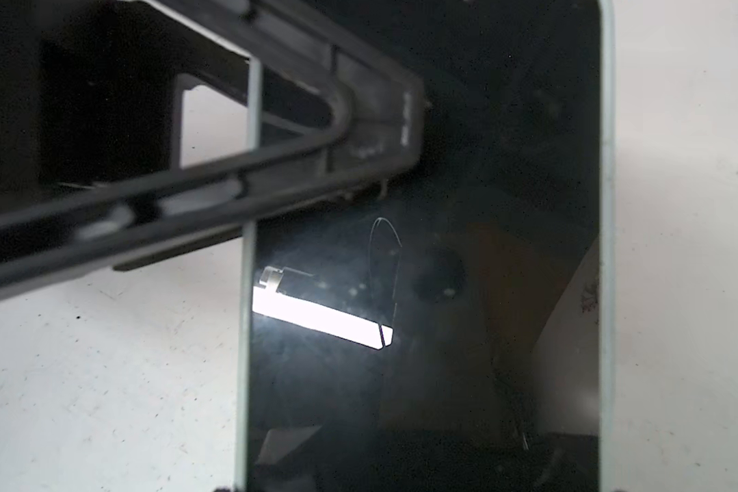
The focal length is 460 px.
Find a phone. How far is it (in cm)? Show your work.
Location: (431, 293)
Edge pixels: (249, 306), (609, 311)
Size in the image = sqrt((609 - 249)^2 + (311 - 306)^2) = 360 px
True size ≈ 7.3 cm
Depth = focal length * true size / size in the image = 460 * 7.3 / 360 = 9.3 cm
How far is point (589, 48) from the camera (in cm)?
9.0
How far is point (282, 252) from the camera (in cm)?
9.5
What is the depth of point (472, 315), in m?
0.093
